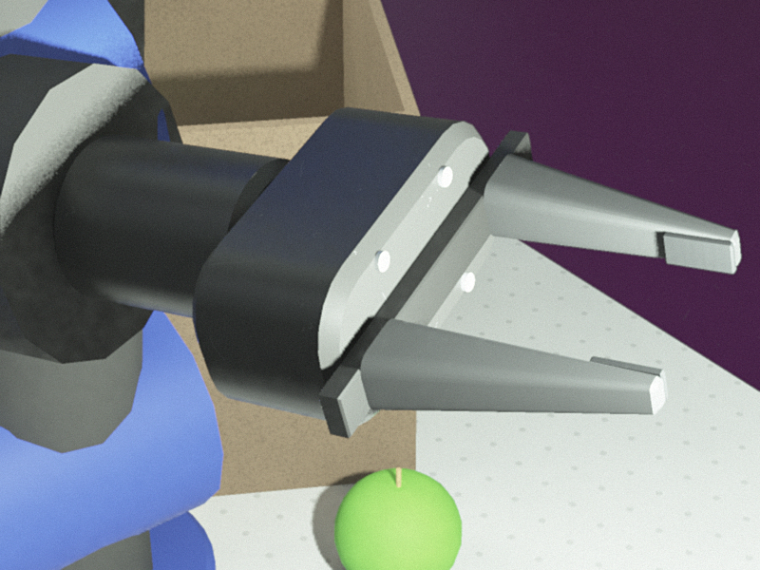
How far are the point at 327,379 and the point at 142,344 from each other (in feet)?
1.246

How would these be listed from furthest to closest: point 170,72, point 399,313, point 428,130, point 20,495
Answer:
point 170,72
point 20,495
point 428,130
point 399,313

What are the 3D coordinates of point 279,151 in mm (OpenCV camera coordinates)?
(-47, -63, 821)

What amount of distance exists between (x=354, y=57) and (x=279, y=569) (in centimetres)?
31.2

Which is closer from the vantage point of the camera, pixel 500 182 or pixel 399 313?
pixel 399 313

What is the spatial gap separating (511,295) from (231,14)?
246 millimetres

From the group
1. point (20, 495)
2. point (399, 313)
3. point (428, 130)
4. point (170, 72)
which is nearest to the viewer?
point (399, 313)

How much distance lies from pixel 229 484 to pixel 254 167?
0.507 m

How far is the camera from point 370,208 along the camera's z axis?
0.416 metres

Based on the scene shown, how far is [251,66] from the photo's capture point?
107.4cm

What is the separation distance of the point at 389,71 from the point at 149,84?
39.0cm

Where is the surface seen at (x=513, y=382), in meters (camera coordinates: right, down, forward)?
(0.030, 0.022, 0.385)

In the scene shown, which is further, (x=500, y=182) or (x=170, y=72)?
(x=170, y=72)

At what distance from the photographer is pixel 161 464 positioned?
0.764 meters

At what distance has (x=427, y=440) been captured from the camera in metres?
0.969

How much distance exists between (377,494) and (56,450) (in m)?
0.175

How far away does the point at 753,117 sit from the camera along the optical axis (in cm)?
333.3

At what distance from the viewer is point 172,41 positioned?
1057mm

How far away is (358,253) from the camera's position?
404 millimetres

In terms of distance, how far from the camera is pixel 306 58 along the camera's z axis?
1076 millimetres

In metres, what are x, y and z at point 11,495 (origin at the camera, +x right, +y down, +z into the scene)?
(-0.153, 0.088, 0.723)

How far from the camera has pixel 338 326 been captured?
1.303 feet

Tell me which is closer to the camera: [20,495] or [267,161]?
[267,161]
